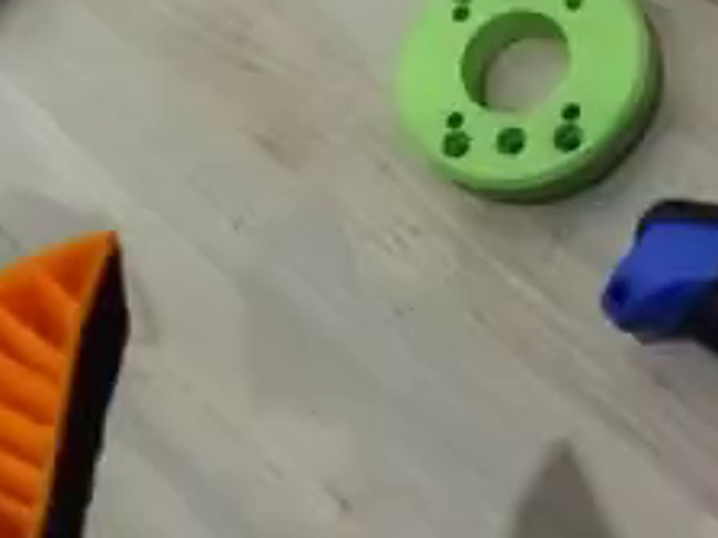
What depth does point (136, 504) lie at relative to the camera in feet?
1.41

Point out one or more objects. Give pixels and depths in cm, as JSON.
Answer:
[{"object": "green disc", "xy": [530, 75], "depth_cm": 40.3}]

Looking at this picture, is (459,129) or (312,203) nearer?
(459,129)

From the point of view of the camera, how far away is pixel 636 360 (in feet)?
1.21

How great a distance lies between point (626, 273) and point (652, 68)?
0.08m

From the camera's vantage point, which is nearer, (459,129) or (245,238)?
(459,129)

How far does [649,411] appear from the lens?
0.36 metres

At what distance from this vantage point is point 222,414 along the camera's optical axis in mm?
423

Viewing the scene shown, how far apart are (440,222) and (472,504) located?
9.6cm

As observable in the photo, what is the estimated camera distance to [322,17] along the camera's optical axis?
1.474ft

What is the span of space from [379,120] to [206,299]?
0.09 metres

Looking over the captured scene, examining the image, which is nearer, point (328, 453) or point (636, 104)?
point (636, 104)

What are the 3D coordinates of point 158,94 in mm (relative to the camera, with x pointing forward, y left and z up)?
(472, 80, 71)

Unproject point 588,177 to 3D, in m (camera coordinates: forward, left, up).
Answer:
(0.383, -0.076, 0.030)

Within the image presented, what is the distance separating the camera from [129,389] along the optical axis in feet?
1.45

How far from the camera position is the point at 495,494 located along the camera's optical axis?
376mm

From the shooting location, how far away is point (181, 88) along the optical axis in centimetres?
46.8

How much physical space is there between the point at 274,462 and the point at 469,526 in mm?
74
